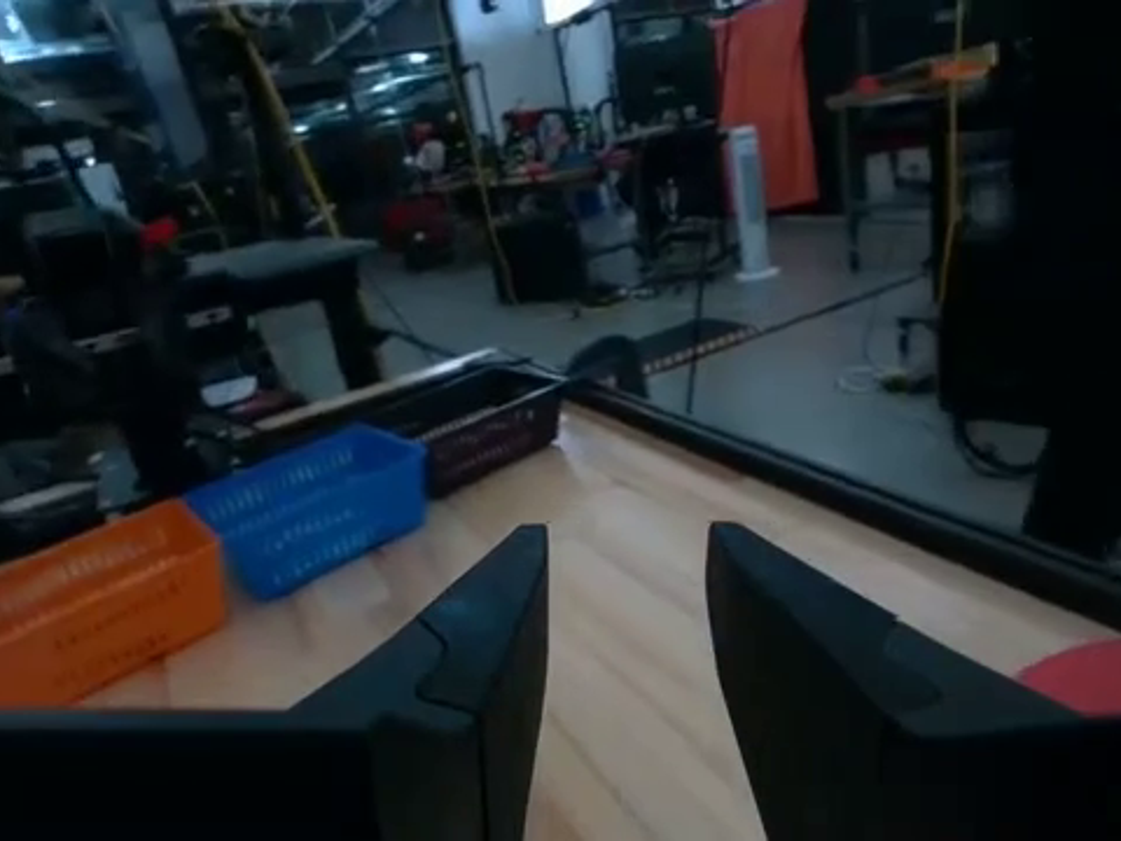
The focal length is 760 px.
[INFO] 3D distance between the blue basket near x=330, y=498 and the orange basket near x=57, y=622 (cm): 16.3
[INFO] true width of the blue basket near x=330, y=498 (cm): 13.7
